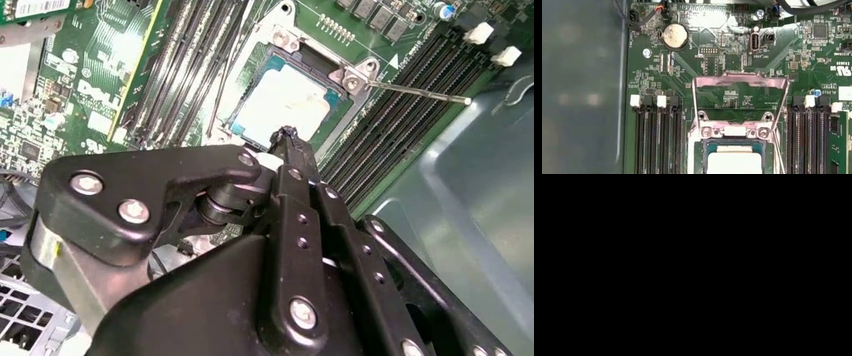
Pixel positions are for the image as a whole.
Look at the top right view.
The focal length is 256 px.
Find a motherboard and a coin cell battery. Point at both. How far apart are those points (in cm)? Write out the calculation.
Motherboard: at (826, 58), depth ≈ 21.8 cm
Coin cell battery: at (673, 36), depth ≈ 21.1 cm
Gap in the image plane ≈ 13.1 cm
Depth gap = 21.8 − 21.1 = 0.7 cm
Distance = √(gap in the image plane² + depth gap²) = √(13.1² + 0.7²) = 13.1 cm
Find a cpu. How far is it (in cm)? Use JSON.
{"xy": [723, 167], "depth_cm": 20.4}
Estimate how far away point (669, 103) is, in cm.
19.8
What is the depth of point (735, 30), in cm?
21.8
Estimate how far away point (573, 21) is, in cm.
13.7
